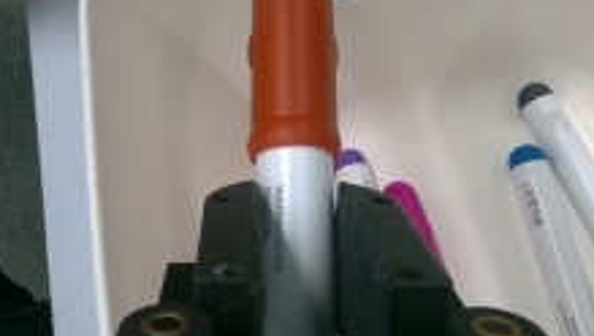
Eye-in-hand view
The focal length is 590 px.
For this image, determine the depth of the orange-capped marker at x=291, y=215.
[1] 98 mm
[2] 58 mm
[1]
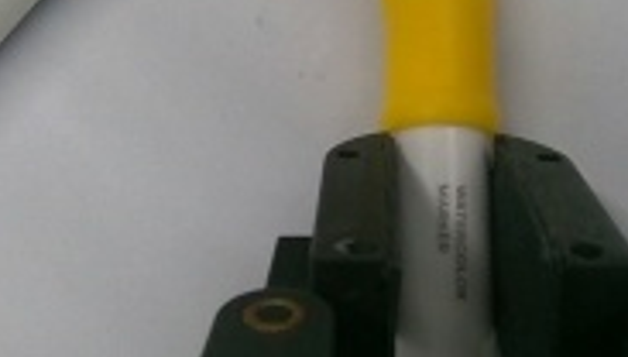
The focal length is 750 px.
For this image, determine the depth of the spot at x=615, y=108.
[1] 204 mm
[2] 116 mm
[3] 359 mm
[2]
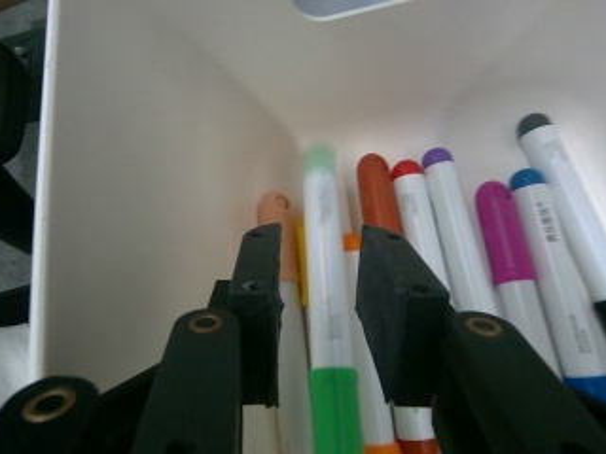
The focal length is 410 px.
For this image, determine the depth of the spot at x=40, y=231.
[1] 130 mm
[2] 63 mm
[2]
